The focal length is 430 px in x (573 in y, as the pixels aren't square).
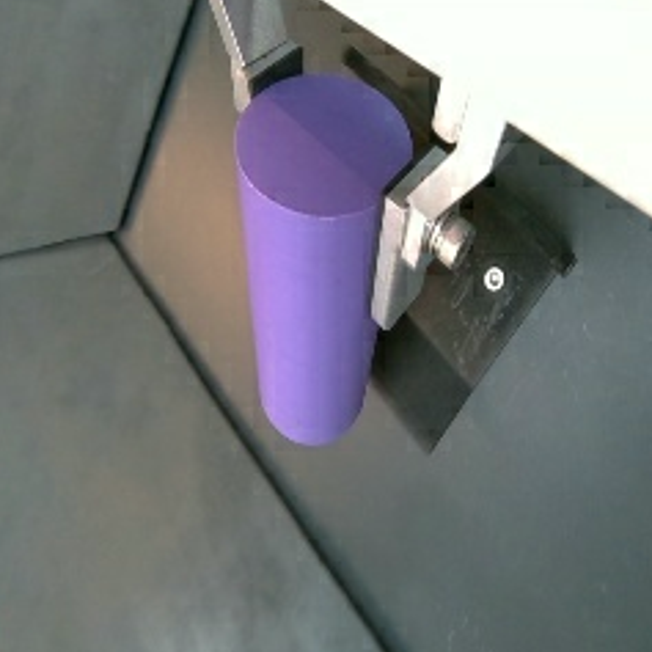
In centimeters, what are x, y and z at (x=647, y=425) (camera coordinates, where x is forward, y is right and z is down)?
(22.2, 16.3, 3.8)

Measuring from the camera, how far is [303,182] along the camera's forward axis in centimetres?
11.4

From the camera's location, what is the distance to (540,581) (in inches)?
10.05

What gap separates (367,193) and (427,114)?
165 millimetres

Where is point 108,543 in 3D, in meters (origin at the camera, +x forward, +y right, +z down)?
(0.313, -0.162, 0.121)

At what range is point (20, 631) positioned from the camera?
0.293 m

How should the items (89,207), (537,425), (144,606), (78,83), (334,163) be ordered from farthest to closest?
1. (89,207)
2. (78,83)
3. (144,606)
4. (537,425)
5. (334,163)

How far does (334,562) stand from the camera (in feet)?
1.062

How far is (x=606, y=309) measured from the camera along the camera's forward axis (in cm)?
22.4

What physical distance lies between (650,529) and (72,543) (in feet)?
1.209

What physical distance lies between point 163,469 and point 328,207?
0.909ft

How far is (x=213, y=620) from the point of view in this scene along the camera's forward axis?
0.986 ft

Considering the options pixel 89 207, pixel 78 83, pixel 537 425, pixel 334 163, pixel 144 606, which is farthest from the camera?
pixel 89 207

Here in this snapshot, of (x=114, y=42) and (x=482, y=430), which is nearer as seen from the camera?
(x=482, y=430)

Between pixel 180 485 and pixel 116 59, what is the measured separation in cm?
25.4

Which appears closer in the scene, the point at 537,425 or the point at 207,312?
the point at 537,425

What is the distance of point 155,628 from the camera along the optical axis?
0.297 meters

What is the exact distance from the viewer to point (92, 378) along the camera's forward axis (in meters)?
0.352

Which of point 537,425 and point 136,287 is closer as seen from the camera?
point 537,425

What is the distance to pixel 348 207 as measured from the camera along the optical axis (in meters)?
0.110

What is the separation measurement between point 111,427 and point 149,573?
0.092m

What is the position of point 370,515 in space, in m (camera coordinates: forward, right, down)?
(0.304, 0.031, 0.100)

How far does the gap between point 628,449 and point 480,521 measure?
0.086 metres
